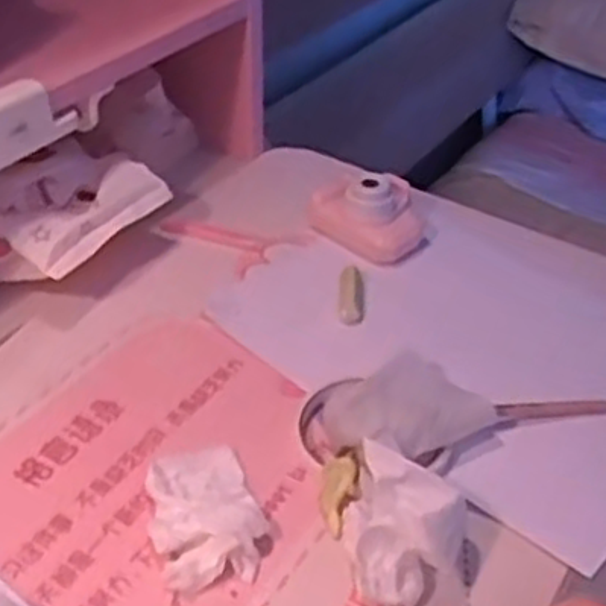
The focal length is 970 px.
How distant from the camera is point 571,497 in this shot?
1.711 ft

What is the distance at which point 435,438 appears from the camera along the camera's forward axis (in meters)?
0.532

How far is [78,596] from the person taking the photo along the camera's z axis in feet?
1.565

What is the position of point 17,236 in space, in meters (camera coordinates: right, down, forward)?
(-0.175, -0.042, 0.604)

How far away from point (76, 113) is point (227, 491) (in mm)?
255

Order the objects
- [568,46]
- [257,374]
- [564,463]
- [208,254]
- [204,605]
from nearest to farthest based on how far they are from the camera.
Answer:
[204,605], [564,463], [257,374], [208,254], [568,46]

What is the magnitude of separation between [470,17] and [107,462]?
43.49 inches

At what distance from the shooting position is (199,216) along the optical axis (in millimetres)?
717

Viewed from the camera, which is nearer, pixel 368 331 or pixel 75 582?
pixel 75 582

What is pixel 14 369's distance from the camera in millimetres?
598

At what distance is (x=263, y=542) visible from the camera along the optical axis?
1.615 ft

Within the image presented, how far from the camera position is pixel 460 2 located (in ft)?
4.685

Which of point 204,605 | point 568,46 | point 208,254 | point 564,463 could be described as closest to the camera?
point 204,605

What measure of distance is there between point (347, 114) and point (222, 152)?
81.6 cm

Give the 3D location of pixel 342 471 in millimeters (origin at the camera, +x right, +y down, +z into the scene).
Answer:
(21, 88, 514)

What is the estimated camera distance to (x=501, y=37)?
1.482 metres

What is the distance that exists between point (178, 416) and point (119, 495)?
0.208 ft

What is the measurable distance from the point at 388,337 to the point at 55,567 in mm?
237

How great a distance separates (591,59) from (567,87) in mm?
69

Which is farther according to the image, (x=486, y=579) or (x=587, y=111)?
(x=587, y=111)

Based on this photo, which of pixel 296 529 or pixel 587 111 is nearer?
pixel 296 529

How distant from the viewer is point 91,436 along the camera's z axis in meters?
0.556

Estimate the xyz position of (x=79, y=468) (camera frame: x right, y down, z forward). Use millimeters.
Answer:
(-120, 89, 538)
